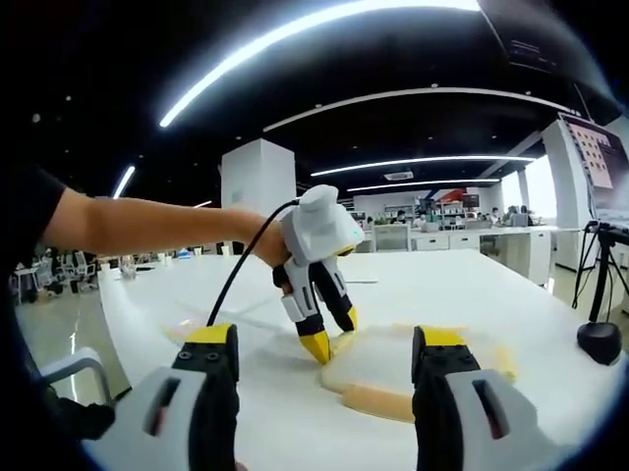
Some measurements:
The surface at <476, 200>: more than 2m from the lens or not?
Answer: yes
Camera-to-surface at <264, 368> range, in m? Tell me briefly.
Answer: About 0.21m from the camera.
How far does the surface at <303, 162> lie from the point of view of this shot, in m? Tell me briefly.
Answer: Maybe 4.71m.
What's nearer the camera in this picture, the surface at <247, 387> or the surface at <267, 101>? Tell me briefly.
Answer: Looks like the surface at <247, 387>.
